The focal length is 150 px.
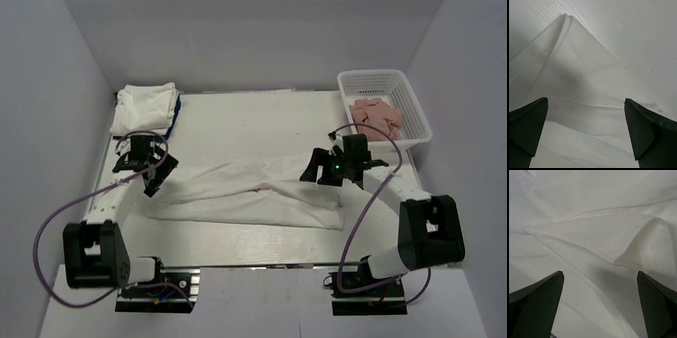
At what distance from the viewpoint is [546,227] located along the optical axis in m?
0.27

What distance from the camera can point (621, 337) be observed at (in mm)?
231

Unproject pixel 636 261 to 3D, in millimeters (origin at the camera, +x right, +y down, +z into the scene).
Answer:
(52, 9, 182)

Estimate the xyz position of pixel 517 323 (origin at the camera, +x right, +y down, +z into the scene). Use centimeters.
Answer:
(-3.6, 3.3, 7.5)

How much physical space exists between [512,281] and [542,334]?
35.8 centimetres

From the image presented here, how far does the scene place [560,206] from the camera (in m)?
0.23

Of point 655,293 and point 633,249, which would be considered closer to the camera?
point 655,293

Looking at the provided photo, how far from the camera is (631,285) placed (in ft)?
0.64

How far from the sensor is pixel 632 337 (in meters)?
0.22

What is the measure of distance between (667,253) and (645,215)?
0.05 m

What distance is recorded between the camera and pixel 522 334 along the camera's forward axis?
79 mm

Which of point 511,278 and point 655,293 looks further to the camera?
point 511,278

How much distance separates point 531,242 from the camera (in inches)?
12.00

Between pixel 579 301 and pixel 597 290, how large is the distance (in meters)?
0.05

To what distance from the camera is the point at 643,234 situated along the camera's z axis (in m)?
0.17

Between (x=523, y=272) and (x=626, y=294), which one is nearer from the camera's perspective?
(x=626, y=294)

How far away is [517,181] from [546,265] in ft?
0.51

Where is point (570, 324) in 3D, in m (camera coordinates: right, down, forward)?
(-0.045, 0.141, 0.307)

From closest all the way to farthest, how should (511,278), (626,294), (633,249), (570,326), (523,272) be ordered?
(633,249)
(626,294)
(570,326)
(523,272)
(511,278)

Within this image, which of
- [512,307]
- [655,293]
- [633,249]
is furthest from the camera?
[633,249]

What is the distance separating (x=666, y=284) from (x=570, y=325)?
0.22m

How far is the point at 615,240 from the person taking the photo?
0.19m

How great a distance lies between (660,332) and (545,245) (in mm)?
237
